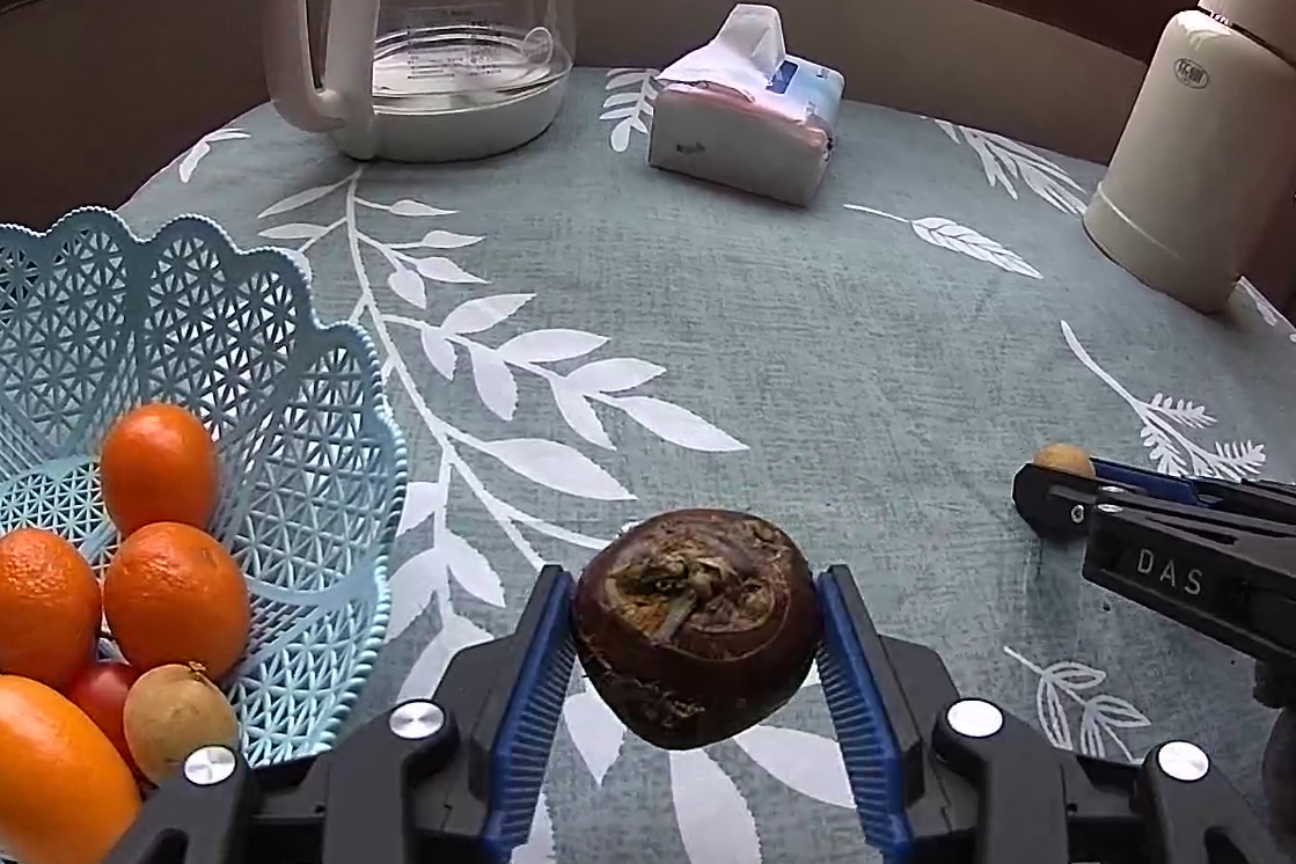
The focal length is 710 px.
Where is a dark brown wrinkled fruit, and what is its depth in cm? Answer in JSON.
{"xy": [694, 613], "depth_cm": 10.4}
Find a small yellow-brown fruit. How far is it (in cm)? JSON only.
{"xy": [178, 712], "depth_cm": 10.3}
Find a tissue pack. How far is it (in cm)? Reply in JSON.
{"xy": [745, 116], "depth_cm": 34.3}
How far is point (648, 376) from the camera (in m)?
0.245
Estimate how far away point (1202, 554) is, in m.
0.121
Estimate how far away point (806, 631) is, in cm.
10.9
